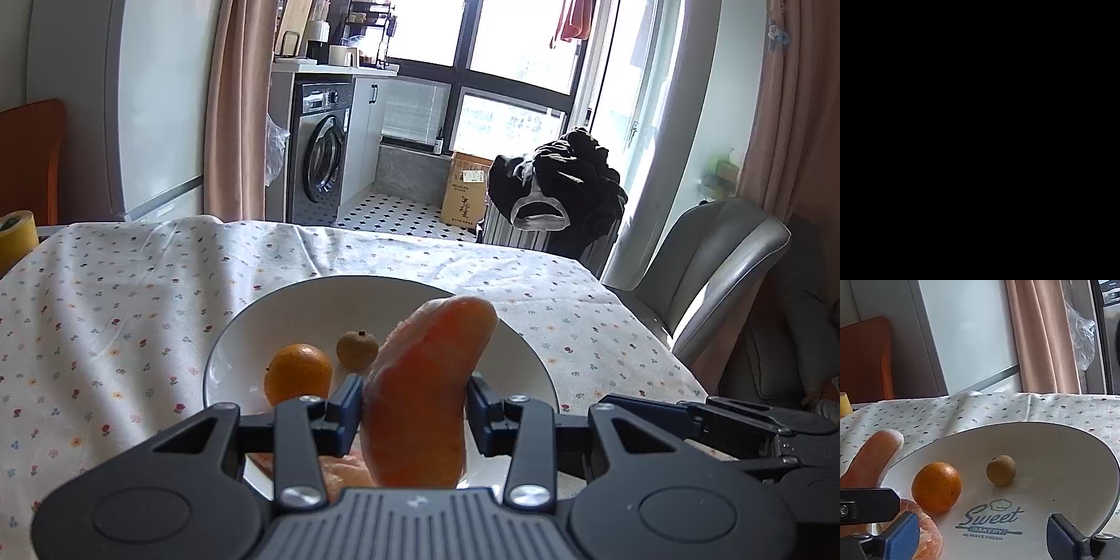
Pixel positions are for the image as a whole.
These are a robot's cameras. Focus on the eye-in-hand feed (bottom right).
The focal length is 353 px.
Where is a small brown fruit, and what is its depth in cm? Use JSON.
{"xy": [1001, 471], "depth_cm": 31.1}
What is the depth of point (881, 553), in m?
0.093
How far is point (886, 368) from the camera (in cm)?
112.9
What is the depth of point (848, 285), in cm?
133.6
